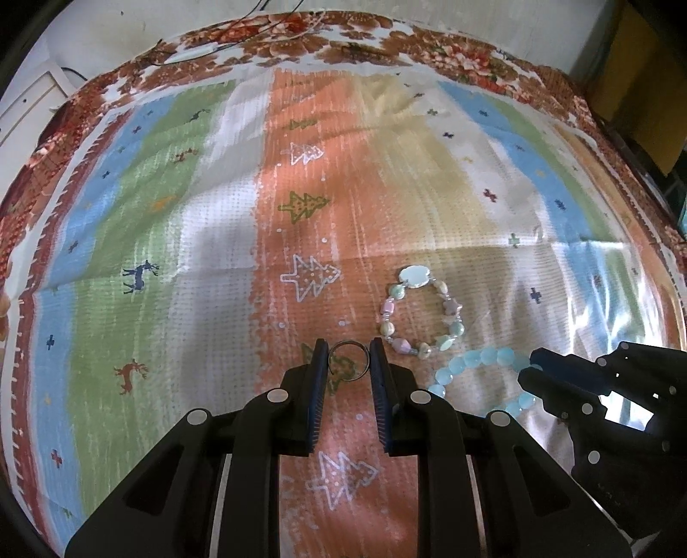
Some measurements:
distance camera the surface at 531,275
0.203 m
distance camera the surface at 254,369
0.149 m
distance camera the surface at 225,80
0.330 m
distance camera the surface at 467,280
0.194 m
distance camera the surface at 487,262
0.203 m
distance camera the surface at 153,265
0.170 m
